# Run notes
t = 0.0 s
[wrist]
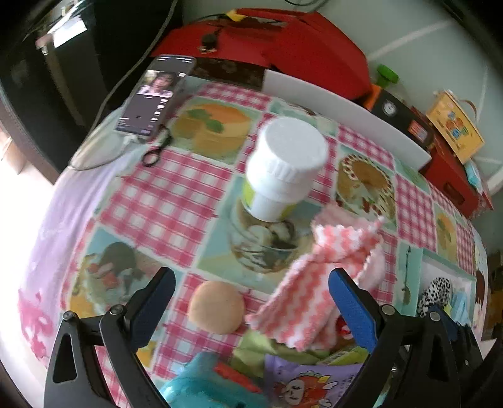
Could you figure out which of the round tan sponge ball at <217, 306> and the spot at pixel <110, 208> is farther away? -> the spot at pixel <110, 208>
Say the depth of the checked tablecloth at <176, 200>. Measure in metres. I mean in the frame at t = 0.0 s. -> about 0.200 m
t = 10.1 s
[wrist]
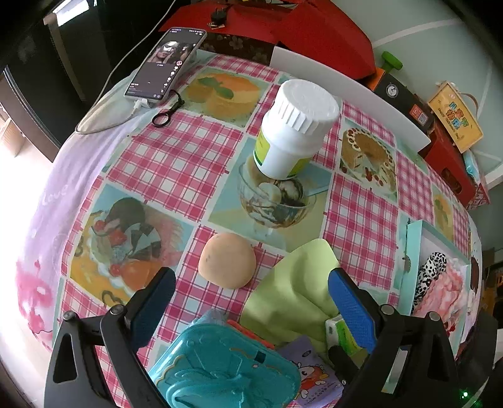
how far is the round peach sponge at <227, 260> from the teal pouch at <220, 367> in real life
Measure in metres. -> about 0.093 m
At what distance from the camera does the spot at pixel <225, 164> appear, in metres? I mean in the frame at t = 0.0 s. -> about 0.227 m
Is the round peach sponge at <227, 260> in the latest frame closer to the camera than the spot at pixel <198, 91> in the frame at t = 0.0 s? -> yes
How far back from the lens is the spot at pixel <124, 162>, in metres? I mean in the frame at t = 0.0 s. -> about 0.211 m
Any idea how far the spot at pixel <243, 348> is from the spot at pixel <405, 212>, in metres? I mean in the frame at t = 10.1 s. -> about 0.294 m
